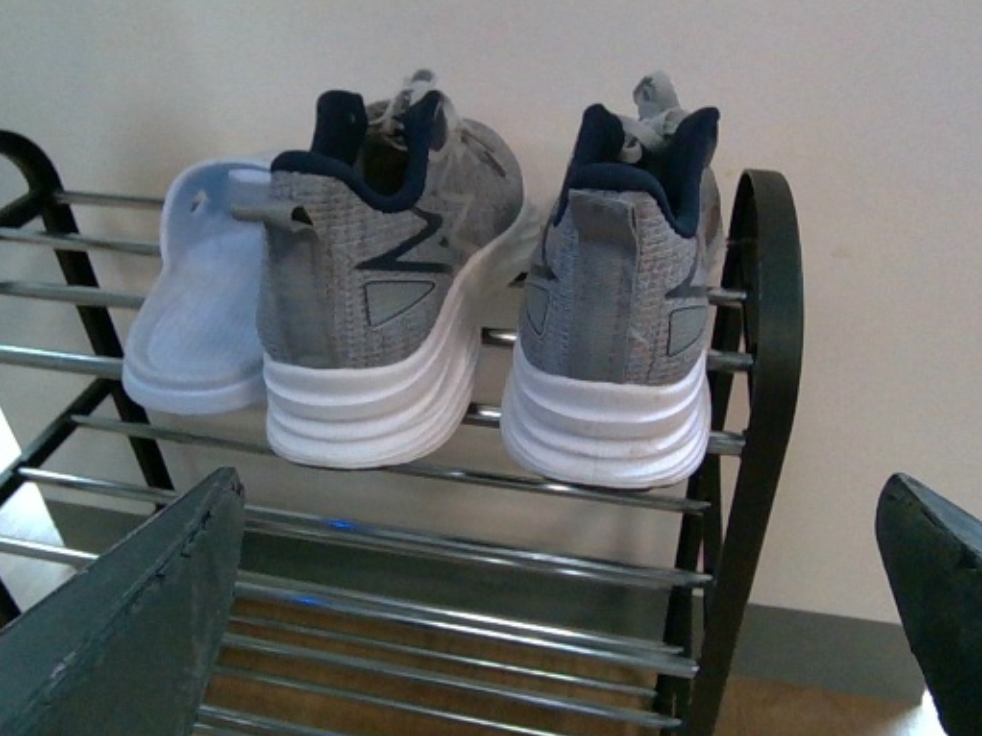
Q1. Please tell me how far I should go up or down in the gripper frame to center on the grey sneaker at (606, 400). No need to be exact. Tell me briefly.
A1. Move 10 centimetres down.

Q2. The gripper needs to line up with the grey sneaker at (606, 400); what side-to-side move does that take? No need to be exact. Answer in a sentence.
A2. Centering the tool tip on the grey sneaker at (606, 400) calls for a sideways translation of 3 centimetres right.

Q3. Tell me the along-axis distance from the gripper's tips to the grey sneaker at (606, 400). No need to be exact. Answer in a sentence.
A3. The axial distance from the jaws to the grey sneaker at (606, 400) is 15 centimetres.

